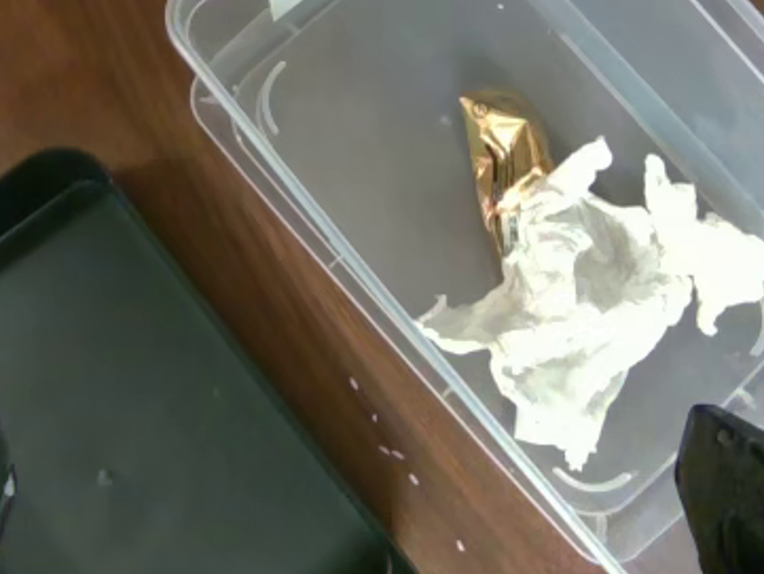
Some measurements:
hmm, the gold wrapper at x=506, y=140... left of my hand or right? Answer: Right, I think.
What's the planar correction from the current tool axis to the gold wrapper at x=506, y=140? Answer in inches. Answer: You'd move 3.0 in right and 1.8 in down.
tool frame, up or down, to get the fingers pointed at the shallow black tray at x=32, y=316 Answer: Move the gripper down.
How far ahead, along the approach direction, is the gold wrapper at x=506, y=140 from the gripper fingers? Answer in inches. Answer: 9.4 in along the approach axis.
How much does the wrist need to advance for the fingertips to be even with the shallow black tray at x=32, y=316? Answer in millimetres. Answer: I'd say 206 mm.
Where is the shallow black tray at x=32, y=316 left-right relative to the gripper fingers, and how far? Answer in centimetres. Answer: Best guess: 15.6 cm left.
